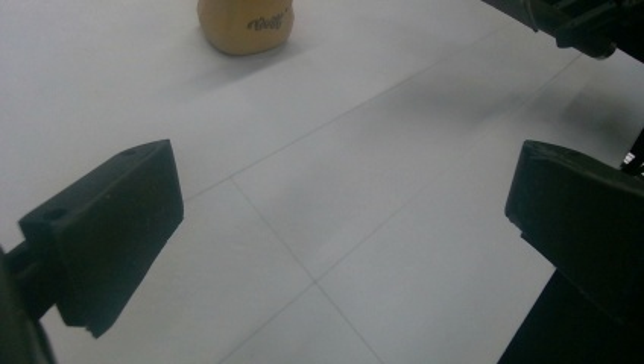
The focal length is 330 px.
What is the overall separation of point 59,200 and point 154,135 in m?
0.194

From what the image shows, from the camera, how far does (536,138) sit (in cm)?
32.5

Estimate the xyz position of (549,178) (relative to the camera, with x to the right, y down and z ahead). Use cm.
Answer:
(5.2, -0.1, 7.6)

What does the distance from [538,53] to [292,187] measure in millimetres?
384

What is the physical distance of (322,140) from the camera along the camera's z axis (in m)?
0.266

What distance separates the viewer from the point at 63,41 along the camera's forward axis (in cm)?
26.3

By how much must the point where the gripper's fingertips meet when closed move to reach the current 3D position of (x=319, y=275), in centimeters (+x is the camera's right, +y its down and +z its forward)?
(-0.6, 6.3, 9.9)

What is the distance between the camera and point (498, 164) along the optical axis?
0.293 m

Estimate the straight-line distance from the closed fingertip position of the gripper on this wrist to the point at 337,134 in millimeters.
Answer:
169

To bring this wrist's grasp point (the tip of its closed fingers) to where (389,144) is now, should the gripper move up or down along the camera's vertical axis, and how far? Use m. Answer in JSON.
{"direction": "up", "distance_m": 0.027}

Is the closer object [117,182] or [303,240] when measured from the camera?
[117,182]

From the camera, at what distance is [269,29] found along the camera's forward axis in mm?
283

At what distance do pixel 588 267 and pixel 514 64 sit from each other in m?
0.397

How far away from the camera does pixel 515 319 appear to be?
0.718 ft

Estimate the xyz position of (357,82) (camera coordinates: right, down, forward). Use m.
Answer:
(0.034, -0.094, 0.312)

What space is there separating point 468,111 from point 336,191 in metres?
0.175

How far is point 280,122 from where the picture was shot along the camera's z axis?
0.876 ft

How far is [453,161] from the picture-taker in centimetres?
28.4

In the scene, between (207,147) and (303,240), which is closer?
(303,240)

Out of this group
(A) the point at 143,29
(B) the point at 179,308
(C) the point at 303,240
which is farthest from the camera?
(A) the point at 143,29

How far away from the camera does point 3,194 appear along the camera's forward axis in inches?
7.58

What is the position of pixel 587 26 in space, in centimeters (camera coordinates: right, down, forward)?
(21.7, -12.8, 26.8)

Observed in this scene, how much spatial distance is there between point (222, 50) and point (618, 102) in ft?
1.505

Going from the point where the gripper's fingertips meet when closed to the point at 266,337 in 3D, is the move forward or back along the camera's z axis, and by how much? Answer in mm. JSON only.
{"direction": "forward", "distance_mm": 74}

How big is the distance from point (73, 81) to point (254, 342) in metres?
0.232

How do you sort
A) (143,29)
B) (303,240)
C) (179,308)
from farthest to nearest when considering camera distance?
(143,29) > (303,240) > (179,308)
